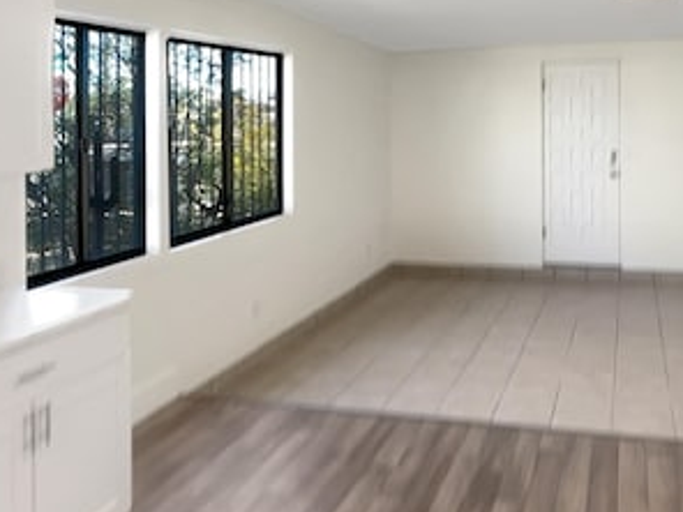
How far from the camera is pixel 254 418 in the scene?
484 centimetres

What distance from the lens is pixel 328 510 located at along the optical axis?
3.59 m

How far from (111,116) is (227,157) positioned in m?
1.26

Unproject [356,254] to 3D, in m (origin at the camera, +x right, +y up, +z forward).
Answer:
(0.15, 0.00, 8.47)

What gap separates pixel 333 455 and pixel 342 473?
0.25 meters

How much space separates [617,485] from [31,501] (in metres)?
2.38

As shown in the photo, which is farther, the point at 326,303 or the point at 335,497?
the point at 326,303

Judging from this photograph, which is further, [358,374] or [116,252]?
[358,374]

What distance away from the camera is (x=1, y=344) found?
2697mm

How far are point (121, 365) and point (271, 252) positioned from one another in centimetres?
312

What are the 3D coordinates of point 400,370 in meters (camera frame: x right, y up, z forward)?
(0.39, -0.75, 5.79)

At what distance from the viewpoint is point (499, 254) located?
934 centimetres

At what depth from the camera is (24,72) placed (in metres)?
3.39

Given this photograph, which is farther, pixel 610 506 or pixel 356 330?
pixel 356 330

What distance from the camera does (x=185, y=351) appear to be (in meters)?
5.22

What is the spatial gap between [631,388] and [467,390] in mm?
997

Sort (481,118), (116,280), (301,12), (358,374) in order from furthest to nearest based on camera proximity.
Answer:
1. (481,118)
2. (301,12)
3. (358,374)
4. (116,280)

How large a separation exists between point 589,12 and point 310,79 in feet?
7.21

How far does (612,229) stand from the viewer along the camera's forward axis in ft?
29.3

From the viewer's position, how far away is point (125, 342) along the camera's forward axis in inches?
133

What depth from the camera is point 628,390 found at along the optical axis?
17.1 feet

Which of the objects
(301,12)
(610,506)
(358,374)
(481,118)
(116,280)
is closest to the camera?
(610,506)

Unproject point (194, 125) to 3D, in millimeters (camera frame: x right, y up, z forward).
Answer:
(-875, 779, 5563)
